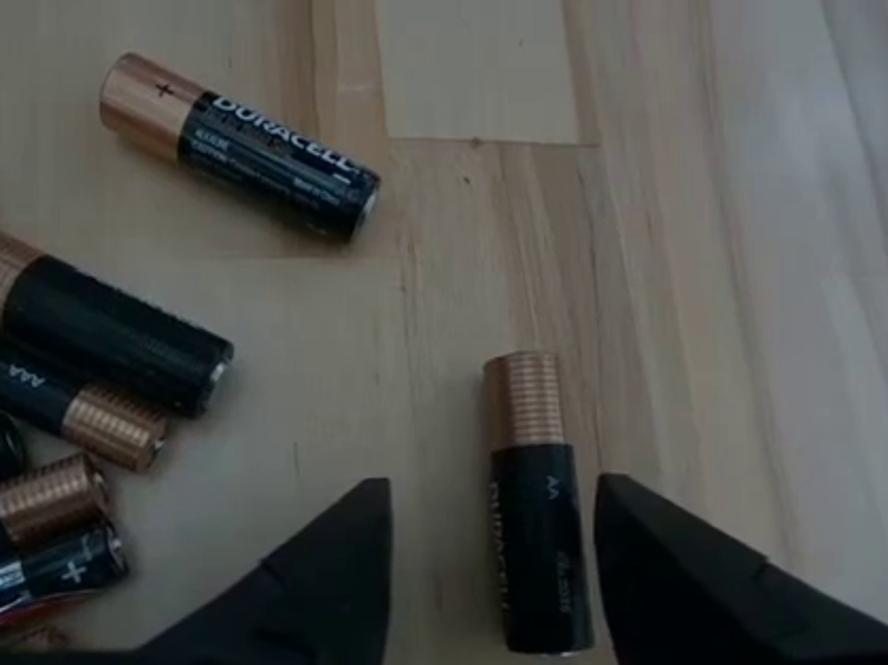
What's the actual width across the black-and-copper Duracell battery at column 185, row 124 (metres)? Best guess: 0.013 metres.
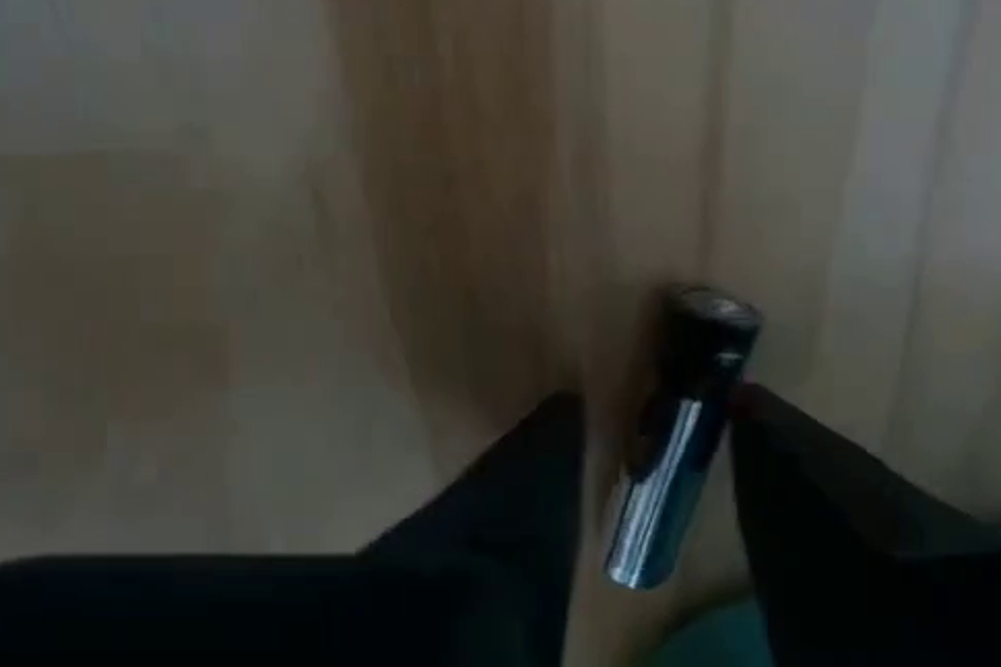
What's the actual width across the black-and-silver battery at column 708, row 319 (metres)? Best guess: 0.011 metres.
